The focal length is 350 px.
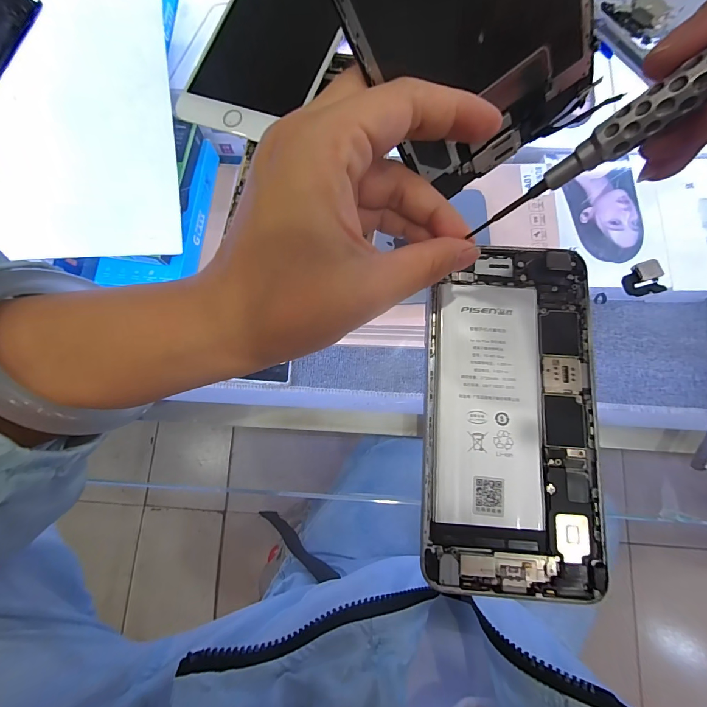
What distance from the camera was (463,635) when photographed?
0.229 metres

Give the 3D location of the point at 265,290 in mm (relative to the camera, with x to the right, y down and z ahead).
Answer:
(-28, -20, 110)

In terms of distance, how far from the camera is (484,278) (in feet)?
0.576

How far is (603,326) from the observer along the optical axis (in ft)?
1.467

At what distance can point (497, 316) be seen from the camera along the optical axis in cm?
16.9

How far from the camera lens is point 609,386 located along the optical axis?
1.433 ft

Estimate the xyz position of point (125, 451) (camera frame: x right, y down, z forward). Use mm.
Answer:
(-661, 283, 1005)

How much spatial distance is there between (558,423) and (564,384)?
0.059 feet

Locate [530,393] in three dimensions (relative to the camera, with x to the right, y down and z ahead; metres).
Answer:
(0.082, 0.019, 0.161)

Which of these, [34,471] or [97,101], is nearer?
[34,471]

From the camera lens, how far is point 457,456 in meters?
0.157

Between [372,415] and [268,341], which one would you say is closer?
[268,341]

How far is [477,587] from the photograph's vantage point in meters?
0.145

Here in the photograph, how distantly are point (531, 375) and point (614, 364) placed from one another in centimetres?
37.4

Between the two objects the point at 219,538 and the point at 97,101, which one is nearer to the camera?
the point at 97,101

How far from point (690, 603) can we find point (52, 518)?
130.0 centimetres

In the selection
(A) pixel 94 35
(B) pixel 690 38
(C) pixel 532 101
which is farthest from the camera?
(A) pixel 94 35

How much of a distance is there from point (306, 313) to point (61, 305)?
90 millimetres

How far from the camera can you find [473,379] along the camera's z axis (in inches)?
6.43

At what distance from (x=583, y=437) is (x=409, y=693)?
0.160m

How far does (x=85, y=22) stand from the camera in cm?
32.2

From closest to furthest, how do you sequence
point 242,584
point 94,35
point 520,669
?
point 520,669 < point 94,35 < point 242,584
